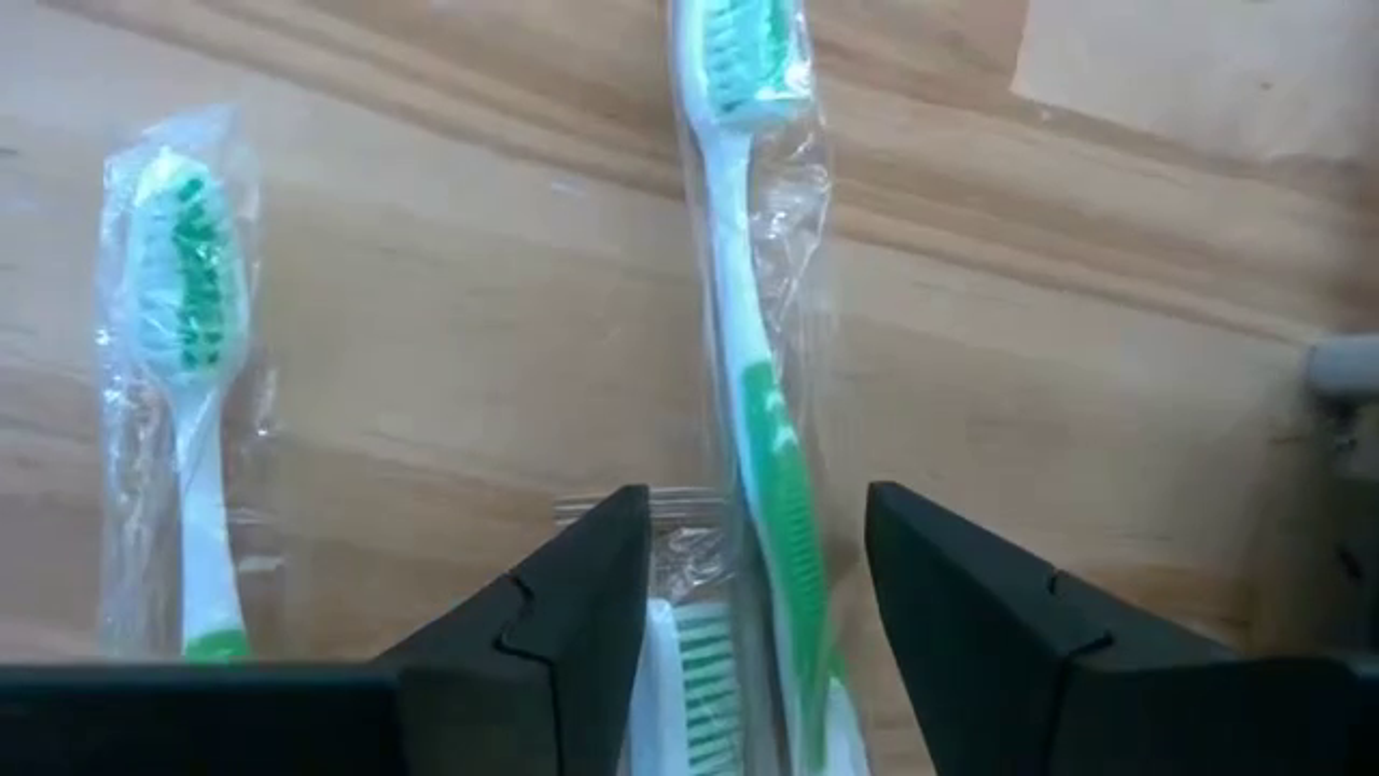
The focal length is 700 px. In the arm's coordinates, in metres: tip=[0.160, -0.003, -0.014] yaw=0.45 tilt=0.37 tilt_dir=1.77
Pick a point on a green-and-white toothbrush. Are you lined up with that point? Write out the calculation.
Green-and-white toothbrush: pixel (184, 289)
Where the gripper would land: (771, 508)
Offset right in the picture ≈ -0.082 m
Offset up in the picture ≈ 0.032 m
Picture right, in the arm's axes = (cos(yaw), sin(yaw)) = (cos(0.45), sin(0.45)) = (0.900, 0.435)
Picture up, in the arm's axes = (-sin(yaw), cos(yaw)) = (-0.435, 0.900)
Move = offset right * picture right + offset up * picture up = -0.082 * (0.900, 0.435) + 0.032 * (-0.435, 0.900) = (-0.088, -0.007) m
Goal = tip + move = (0.160, -0.003) + (-0.088, -0.007) = (0.072, -0.010) m
Distance to move = sqrt((-0.088)^2 + (-0.007)^2) = 0.088 m
Lined up (within 0.02 m)? 0.088 >= 0.02, so no
